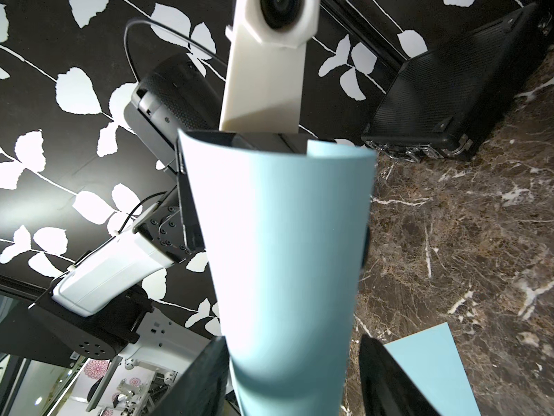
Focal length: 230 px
> In terms of depth, which comes first from the camera: pixel (516, 270) or pixel (429, 20)?
pixel (516, 270)
> Work out how far pixel (493, 348) is from the camera's viewpoint. (Unit: metres) Digits only.
0.23
> From the camera's point of view, is pixel (26, 292) or pixel (266, 56) farther away?
pixel (26, 292)
